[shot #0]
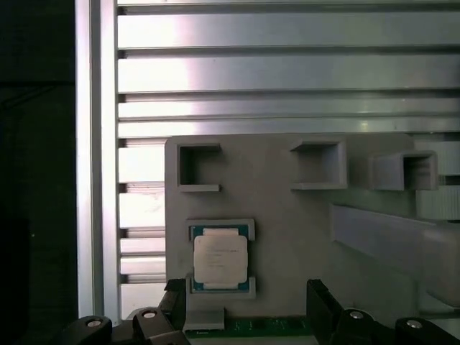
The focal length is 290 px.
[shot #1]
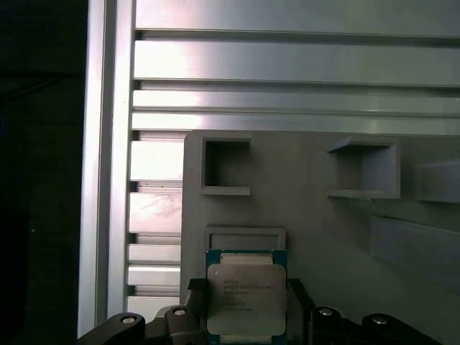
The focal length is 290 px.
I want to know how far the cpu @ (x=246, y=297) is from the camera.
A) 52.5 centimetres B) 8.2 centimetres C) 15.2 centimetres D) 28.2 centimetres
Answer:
C)
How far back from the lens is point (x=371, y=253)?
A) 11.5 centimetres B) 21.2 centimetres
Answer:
B)
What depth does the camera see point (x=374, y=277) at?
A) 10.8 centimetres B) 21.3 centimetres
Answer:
B)
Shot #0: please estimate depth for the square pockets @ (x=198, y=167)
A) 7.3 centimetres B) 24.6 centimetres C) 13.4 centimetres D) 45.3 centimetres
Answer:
B)
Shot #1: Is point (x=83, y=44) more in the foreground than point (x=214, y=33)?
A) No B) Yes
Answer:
A)
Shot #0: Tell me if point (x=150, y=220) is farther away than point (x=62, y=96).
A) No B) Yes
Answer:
A)
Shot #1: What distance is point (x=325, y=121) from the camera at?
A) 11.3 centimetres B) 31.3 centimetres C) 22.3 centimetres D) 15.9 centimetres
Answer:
C)
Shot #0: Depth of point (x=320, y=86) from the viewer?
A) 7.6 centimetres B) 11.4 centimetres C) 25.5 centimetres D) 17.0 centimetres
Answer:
C)
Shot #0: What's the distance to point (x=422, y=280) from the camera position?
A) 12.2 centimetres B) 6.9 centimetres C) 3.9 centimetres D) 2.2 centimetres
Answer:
A)
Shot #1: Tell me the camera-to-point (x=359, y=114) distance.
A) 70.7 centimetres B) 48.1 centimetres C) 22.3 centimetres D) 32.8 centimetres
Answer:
C)
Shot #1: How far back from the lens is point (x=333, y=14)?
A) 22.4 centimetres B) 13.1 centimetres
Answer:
A)
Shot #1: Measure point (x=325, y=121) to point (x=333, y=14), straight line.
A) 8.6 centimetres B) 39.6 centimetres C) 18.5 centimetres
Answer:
A)
